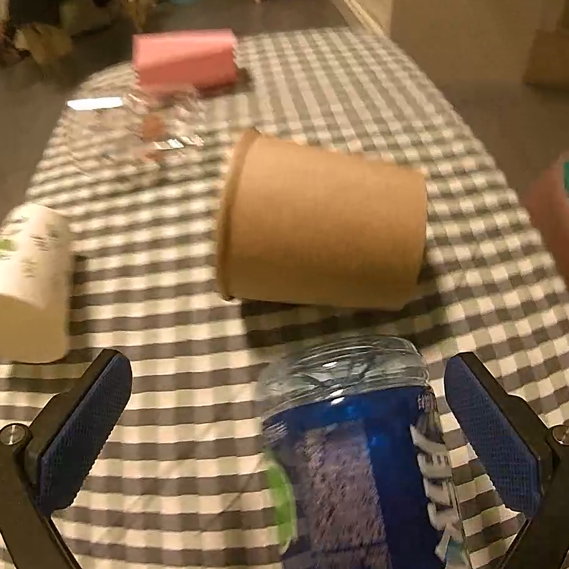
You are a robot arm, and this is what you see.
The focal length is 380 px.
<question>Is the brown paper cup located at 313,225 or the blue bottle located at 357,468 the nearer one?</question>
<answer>The blue bottle</answer>
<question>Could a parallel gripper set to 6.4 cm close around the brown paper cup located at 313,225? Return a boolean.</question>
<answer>False</answer>
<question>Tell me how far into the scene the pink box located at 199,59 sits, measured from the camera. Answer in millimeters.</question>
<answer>324 mm</answer>
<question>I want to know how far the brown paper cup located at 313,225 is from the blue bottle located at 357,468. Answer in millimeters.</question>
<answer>95 mm</answer>
